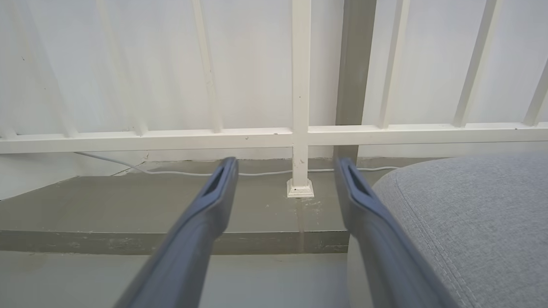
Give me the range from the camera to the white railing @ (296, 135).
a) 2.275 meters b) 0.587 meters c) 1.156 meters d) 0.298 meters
b) 0.587 meters
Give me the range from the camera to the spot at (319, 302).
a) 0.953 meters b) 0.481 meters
b) 0.481 meters
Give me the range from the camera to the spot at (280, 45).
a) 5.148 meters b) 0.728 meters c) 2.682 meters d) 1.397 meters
b) 0.728 meters
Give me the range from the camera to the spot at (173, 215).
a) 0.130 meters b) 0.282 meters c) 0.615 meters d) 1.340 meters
c) 0.615 meters
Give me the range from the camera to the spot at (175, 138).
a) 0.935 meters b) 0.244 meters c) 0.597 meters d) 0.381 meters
c) 0.597 meters
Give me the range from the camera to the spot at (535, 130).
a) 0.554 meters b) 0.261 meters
a) 0.554 meters
